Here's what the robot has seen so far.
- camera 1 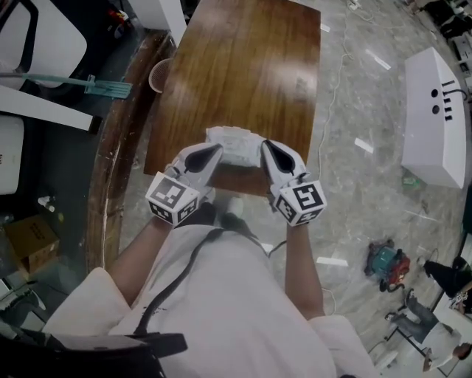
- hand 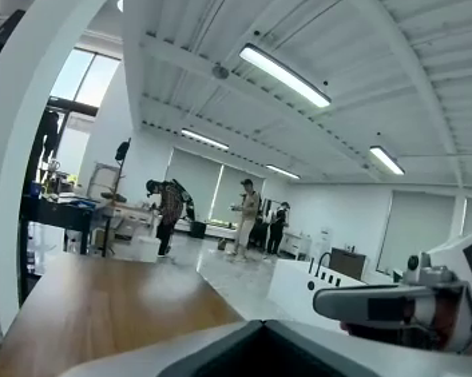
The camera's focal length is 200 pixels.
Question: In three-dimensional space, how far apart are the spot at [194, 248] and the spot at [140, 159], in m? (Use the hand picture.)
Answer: 2.83

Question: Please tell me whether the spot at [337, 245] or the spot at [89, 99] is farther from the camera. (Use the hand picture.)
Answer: spot at [89, 99]

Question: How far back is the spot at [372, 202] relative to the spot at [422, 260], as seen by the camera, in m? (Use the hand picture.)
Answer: 4.03

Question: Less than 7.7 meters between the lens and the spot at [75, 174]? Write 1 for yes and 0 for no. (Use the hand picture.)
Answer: 1

